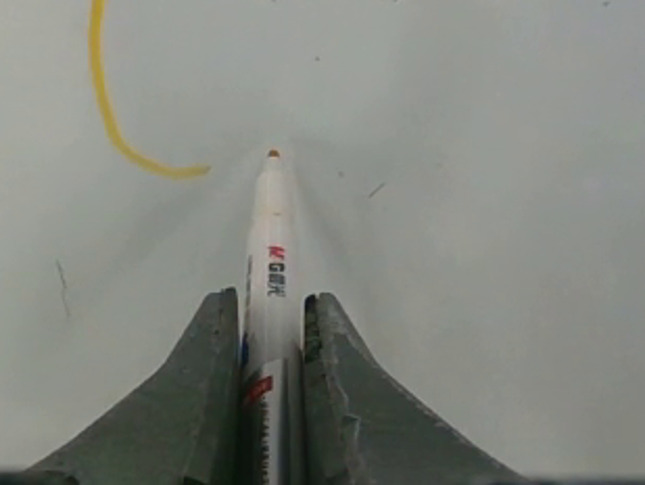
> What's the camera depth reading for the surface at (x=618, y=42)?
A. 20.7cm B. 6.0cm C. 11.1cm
A.
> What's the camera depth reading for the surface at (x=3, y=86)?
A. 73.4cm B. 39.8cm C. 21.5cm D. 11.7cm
C.
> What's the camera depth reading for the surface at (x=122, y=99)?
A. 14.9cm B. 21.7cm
B.
